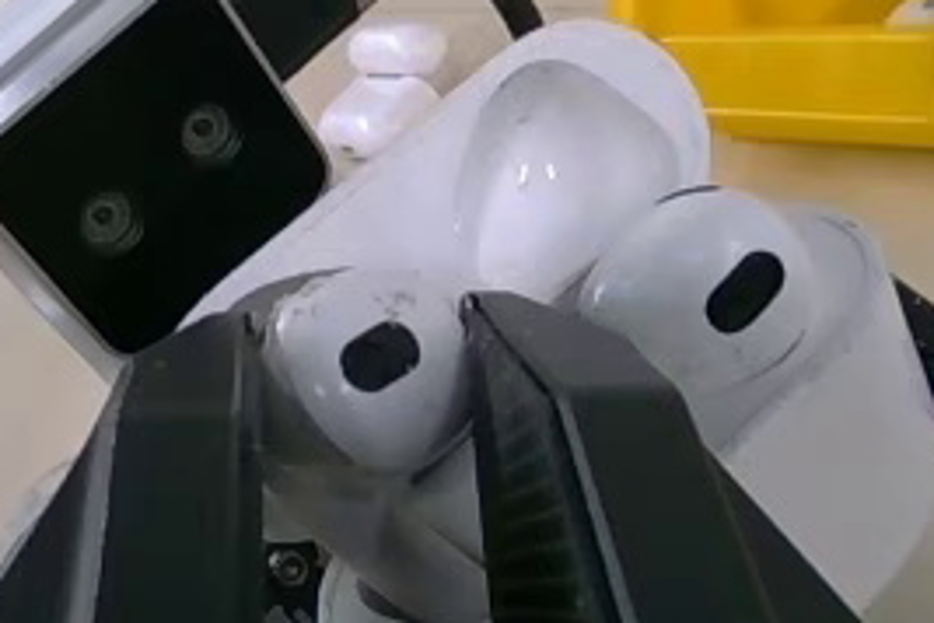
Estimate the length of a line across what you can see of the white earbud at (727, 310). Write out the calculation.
Real size ≈ 1.8 cm
Opposite edges: (640, 222), (780, 363)
Size in the image = sqrt((780 - 640)^2 + (363 - 222)^2) = 199 px
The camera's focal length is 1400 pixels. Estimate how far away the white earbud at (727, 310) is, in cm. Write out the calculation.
Depth = focal length * real size / size in the image = 1400 * 1.8 / 199 = 12.7 cm
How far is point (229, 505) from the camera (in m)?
0.07
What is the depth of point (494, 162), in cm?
12.7
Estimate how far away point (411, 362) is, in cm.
10.1
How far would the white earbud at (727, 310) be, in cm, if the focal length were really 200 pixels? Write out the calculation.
Depth = focal length * real size / size in the image = 200 * 1.8 / 199 = 1.8 cm
